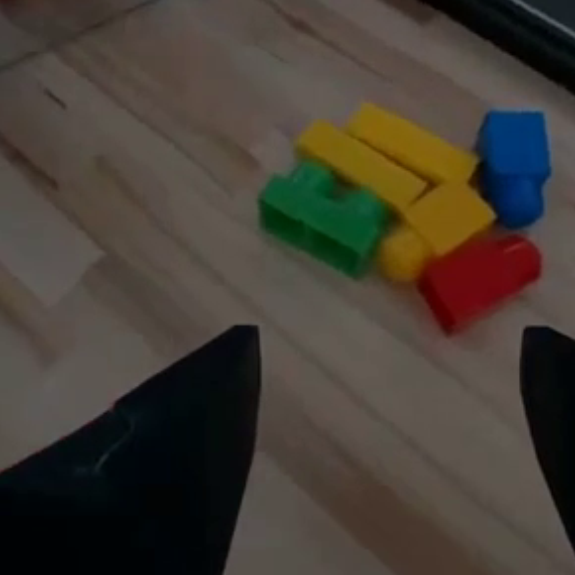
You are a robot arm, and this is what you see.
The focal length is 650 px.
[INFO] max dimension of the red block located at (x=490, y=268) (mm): 60
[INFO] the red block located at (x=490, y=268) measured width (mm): 33
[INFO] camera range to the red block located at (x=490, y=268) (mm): 319
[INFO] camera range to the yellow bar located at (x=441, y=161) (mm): 358
